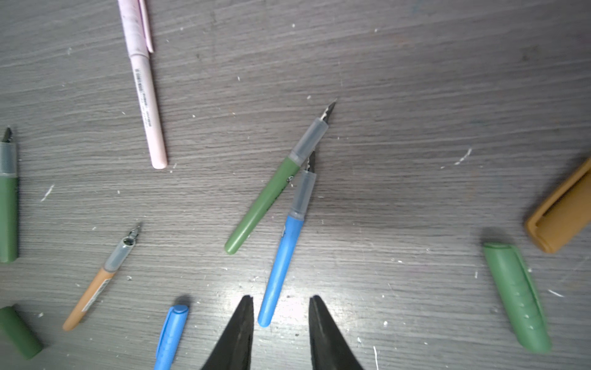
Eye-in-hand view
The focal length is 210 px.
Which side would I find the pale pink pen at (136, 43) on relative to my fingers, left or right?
For alignment with the pale pink pen at (136, 43), the direction of travel is left.
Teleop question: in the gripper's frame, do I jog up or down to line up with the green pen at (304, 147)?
In the gripper's own frame, the vertical direction toward the green pen at (304, 147) is up.
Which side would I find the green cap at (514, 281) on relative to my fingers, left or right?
For alignment with the green cap at (514, 281), the direction of travel is right.
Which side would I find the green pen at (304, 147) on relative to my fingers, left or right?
For alignment with the green pen at (304, 147), the direction of travel is right.
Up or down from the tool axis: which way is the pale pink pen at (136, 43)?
In the gripper's own frame, pointing straight at the pale pink pen at (136, 43) requires the gripper to move up.
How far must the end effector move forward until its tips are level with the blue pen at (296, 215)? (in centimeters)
Along the gripper's pointing direction, the blue pen at (296, 215) lies ahead of the fingertips by 5.4cm.
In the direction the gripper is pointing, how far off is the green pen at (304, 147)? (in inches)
Counting only the direction the gripper points, the green pen at (304, 147) is ahead of the jaw tips by 2.8in.
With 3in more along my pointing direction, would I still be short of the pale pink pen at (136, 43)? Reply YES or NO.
YES
